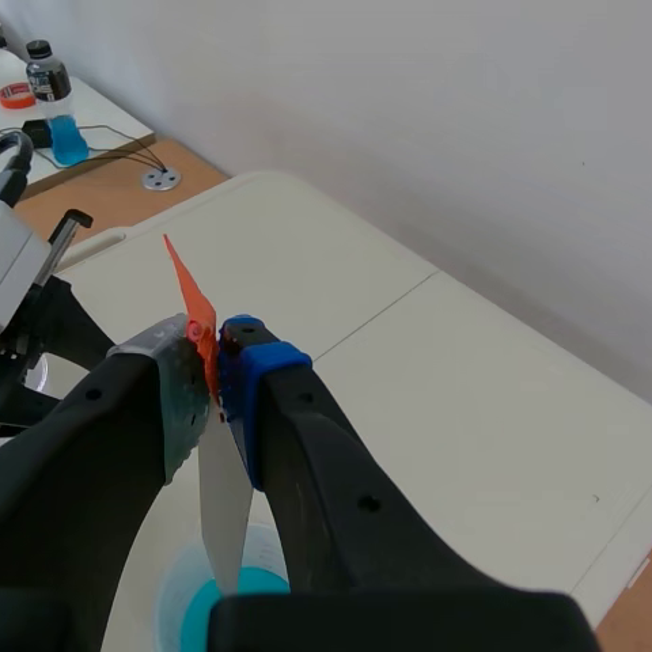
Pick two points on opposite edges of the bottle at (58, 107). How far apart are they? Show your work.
Actual size ~ 21.9 cm
Endpoints: (36, 41), (76, 162)
Size in the image = sqrt((76 - 36)**2 + (162 - 41)**2) = 127 px
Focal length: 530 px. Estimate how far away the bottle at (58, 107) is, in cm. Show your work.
Distance from the camera = focal length * actual size / size in the image = 530 * 21.9 / 127 = 91.4 cm
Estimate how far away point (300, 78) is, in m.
0.750
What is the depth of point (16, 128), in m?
1.075
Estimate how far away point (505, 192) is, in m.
0.600
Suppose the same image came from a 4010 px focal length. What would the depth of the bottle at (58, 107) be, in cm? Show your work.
Distance from the camera = focal length * actual size / size in the image = 4010 * 21.9 / 127 = 691.5 cm
